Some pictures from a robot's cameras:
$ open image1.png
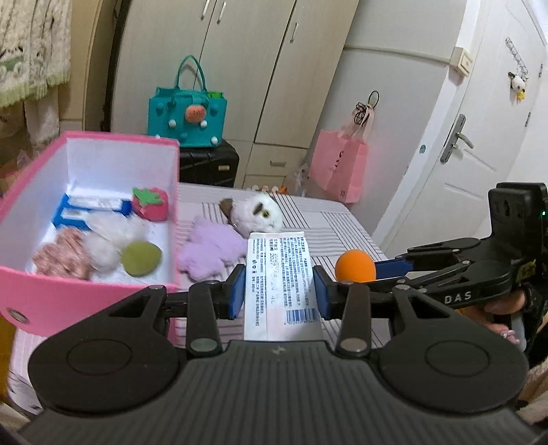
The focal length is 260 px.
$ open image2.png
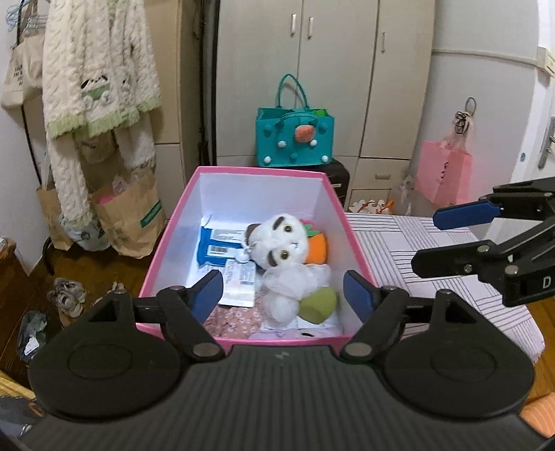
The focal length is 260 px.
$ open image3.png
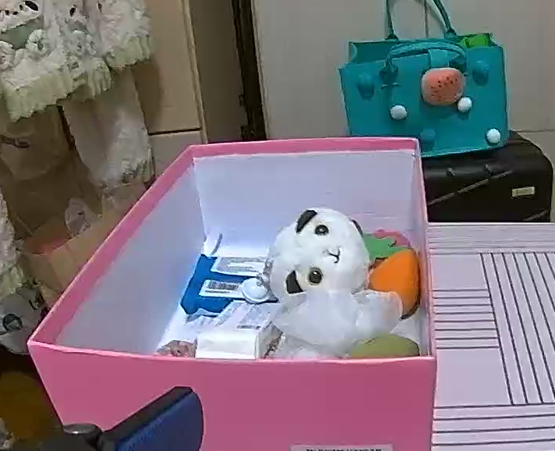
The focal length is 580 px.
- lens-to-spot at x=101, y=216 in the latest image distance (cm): 118.8
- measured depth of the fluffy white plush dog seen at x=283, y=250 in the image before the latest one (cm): 29.8
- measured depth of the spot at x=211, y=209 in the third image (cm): 53.6
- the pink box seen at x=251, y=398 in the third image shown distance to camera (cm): 25.4
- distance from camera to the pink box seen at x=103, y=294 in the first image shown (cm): 14.2
